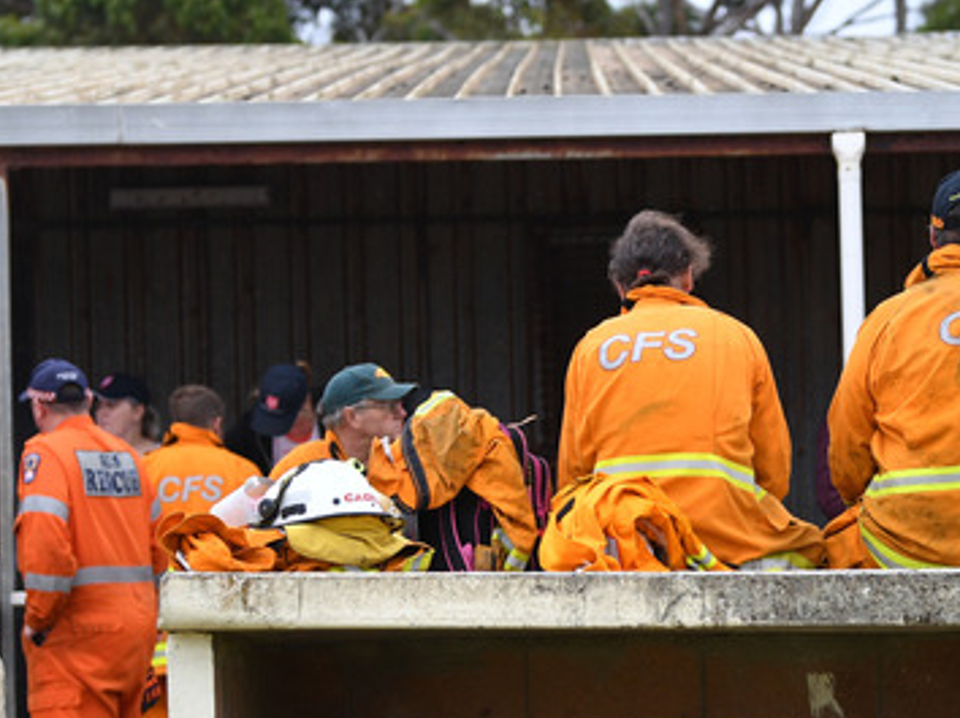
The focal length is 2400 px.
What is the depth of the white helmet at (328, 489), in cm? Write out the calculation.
Edge pixels: (259, 522), (395, 509)
Real size ≈ 35.5 cm
Apparent size = sqrt((395 - 259)^2 + (522 - 509)^2) = 137 px
Depth = focal length * real size / apparent size = 2400 * 35.5 / 137 = 621.9 cm
